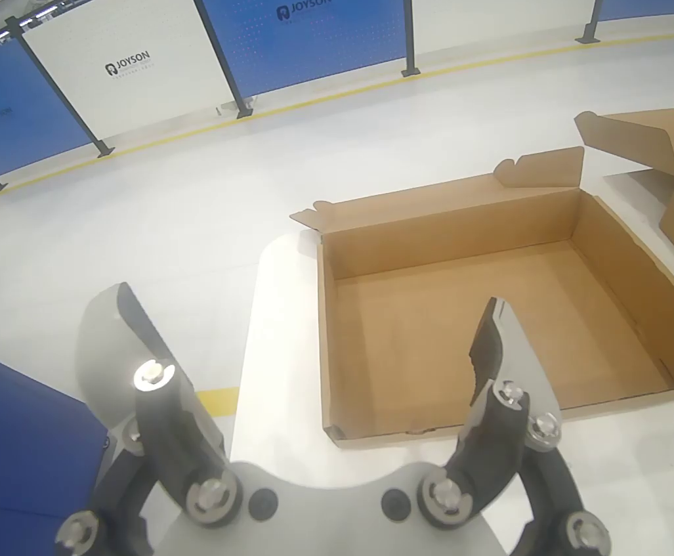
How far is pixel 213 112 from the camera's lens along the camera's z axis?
3.013 m

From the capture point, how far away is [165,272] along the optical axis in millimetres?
1670

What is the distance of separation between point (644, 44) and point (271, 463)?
13.409 feet

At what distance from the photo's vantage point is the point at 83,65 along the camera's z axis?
2497 millimetres

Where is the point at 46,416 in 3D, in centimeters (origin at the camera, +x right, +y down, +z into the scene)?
(-88.0, 41.9, 87.9)

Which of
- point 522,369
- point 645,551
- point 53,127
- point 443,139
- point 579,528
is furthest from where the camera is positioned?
point 53,127

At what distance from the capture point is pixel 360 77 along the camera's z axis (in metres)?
2.846

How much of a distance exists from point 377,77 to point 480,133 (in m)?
1.378

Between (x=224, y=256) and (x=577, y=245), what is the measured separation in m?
1.572

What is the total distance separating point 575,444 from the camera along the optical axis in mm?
251

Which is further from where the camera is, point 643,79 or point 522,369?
point 643,79

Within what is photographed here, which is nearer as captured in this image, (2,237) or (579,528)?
(579,528)

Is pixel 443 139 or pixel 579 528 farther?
pixel 443 139

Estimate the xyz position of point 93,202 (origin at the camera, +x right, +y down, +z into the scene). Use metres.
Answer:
(-1.940, -0.602, 2.422)

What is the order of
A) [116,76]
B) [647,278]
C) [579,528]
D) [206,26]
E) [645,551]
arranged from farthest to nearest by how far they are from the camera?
[116,76]
[206,26]
[647,278]
[645,551]
[579,528]

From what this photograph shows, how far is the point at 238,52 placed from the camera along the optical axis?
2.566 meters

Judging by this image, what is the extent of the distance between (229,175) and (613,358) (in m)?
2.356

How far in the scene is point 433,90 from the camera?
251.0 cm

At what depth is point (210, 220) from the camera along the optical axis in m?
1.915

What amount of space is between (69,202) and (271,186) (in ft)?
6.253

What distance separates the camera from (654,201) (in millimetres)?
403

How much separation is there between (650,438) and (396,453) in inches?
8.35

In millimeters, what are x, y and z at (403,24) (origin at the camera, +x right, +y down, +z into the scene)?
(535, -2026, 2482)
